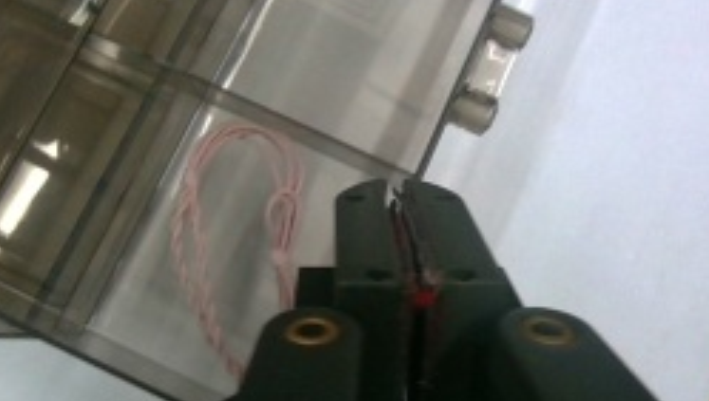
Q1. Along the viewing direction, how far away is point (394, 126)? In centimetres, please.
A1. 20.9 cm

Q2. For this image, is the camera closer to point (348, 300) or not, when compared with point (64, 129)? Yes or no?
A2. Yes

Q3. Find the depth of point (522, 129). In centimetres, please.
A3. 20.6 cm

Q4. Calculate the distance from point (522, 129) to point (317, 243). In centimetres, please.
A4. 7.7 cm

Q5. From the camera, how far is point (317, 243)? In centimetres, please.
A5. 20.2 cm

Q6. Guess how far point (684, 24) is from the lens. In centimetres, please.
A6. 21.0 cm

